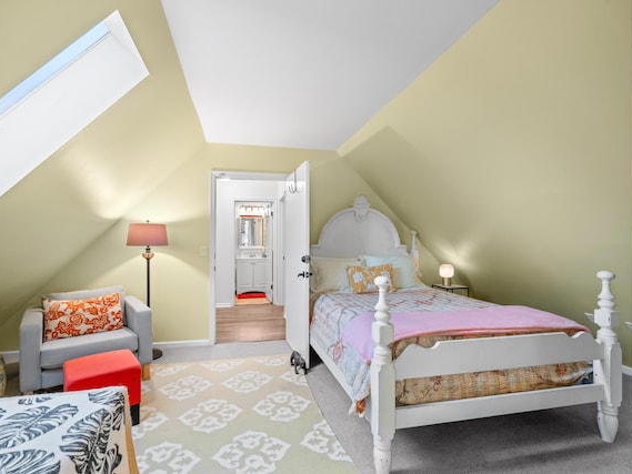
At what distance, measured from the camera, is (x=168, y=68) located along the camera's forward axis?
6.69 ft

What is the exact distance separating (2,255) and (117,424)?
207cm

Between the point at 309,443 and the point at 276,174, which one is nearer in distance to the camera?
the point at 309,443

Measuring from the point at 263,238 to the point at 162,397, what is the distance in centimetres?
479

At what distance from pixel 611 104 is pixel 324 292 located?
260 cm

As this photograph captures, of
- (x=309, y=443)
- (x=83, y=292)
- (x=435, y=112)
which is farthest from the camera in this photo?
(x=83, y=292)

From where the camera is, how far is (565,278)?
296 centimetres

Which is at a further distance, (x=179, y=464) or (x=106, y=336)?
(x=106, y=336)

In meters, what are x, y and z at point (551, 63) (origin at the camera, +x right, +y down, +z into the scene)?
(1.21, -0.89, 1.76)

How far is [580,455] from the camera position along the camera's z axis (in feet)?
6.38

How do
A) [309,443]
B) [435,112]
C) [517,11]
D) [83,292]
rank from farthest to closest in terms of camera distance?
[83,292], [435,112], [309,443], [517,11]

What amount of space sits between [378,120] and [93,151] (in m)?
2.35

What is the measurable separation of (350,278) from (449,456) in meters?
1.85

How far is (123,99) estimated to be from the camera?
77.7 inches

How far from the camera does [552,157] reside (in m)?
2.18

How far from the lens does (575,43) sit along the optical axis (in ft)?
5.34

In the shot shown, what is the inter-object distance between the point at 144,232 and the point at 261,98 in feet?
5.73

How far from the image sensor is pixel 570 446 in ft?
6.65

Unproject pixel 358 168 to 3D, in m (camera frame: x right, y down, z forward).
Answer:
(0.53, -0.87, 4.19)

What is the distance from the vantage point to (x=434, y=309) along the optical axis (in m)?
2.78

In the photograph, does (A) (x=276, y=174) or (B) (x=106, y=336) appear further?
(A) (x=276, y=174)

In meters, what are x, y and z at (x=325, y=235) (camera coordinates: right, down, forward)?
(0.12, -0.01, 4.09)

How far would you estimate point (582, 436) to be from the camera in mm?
2128
